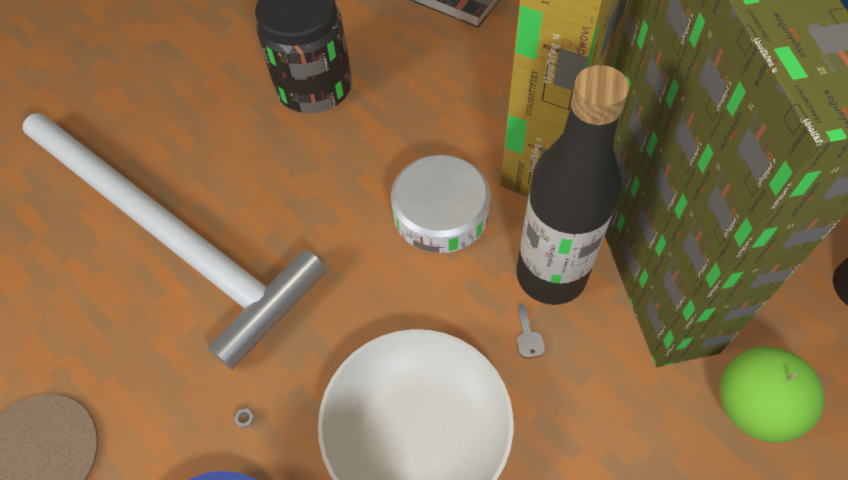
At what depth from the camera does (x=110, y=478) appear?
20.91 inches

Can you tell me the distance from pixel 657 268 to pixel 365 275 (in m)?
0.24

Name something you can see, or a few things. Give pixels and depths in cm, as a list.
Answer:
- key [528,337]: 57.3 cm
- hammer [189,246]: 60.0 cm

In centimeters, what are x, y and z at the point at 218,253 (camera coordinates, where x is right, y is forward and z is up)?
(-17.2, 59.9, -1.1)

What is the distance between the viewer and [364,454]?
1.733ft

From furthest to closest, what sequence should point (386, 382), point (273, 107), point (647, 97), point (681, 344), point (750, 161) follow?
point (273, 107), point (386, 382), point (681, 344), point (647, 97), point (750, 161)

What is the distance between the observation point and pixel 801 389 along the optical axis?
1.594 ft

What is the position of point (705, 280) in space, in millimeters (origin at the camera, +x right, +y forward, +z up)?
(176, 446, -25)

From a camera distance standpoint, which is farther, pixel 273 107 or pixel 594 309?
pixel 273 107

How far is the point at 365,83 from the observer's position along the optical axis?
2.355 feet

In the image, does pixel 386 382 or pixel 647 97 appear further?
pixel 386 382

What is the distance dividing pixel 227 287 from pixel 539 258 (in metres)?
0.25

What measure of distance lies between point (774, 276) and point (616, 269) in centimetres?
17.1

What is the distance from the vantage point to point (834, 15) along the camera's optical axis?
0.35 m

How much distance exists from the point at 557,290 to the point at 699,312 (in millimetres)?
123

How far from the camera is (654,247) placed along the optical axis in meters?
0.52

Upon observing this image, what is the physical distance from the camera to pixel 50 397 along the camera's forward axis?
560 millimetres

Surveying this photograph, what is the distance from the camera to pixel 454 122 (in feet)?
2.26
